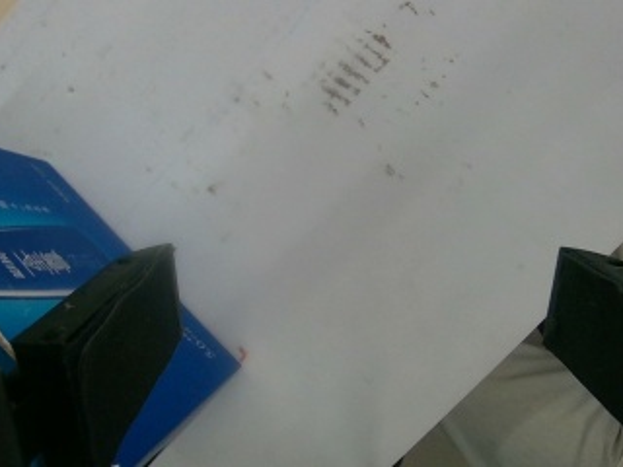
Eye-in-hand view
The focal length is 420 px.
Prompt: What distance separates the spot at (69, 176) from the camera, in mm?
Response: 363

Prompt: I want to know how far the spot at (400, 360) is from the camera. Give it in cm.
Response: 32.4

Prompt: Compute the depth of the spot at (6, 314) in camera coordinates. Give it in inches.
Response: 7.7

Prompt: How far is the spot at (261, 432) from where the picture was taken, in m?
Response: 0.336

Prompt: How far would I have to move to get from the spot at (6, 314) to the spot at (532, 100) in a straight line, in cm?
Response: 35.9

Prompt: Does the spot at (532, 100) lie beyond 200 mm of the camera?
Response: Yes

